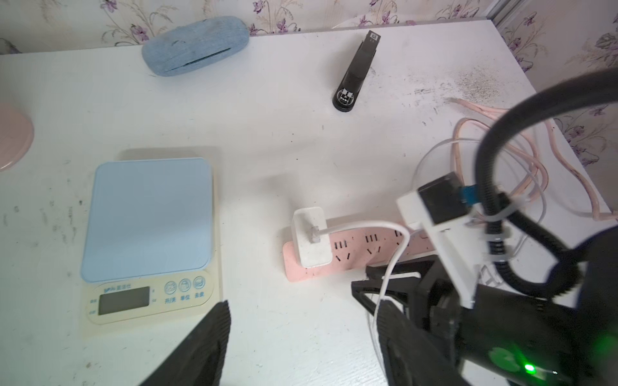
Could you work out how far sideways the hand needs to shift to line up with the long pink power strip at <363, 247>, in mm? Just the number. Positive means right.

74

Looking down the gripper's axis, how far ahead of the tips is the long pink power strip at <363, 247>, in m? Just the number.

0.15

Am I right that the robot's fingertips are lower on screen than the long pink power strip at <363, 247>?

yes

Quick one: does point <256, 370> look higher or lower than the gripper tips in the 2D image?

lower

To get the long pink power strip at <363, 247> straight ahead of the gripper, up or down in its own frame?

down

